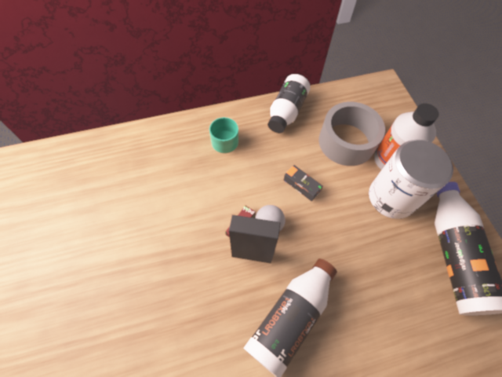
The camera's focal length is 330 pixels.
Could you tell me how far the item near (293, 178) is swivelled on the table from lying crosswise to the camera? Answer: 41°
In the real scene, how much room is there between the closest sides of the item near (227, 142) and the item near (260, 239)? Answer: 15.6 centimetres
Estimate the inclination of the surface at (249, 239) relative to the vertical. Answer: 0°
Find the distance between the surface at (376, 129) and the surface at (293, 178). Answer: 16.0 centimetres
